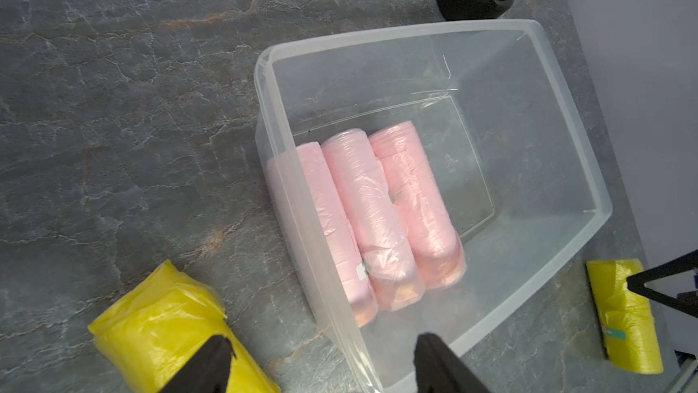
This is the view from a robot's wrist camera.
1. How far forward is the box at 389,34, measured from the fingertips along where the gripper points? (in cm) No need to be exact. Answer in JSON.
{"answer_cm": 15}
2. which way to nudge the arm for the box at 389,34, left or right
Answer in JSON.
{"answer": "right"}
